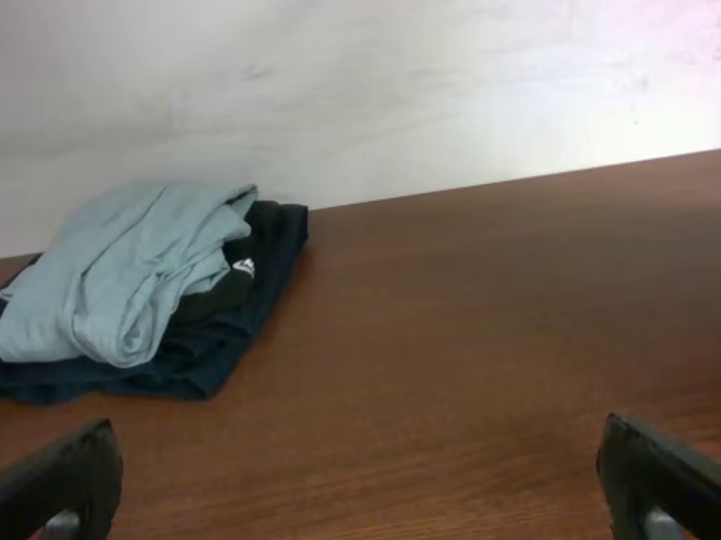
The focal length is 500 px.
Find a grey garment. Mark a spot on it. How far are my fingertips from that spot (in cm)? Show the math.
Where the fingertips would meet: pixel (357, 441), depth ≈ 9.5 cm
Grey garment: pixel (134, 256), depth ≈ 39.0 cm
Ahead = object depth − fingertip depth = 39.0 − 9.5 = 29.5 cm
Right of the fingertips ≈ -17.9 cm
Down from the fingertips ≈ -4.2 cm
Distance = √(ahead² + right² + down²) = √(29.5² + (-17.9)² + (-4.2)²) = 34.8 cm
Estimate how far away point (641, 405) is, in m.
0.303
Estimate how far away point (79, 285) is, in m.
0.365
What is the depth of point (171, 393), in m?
0.353
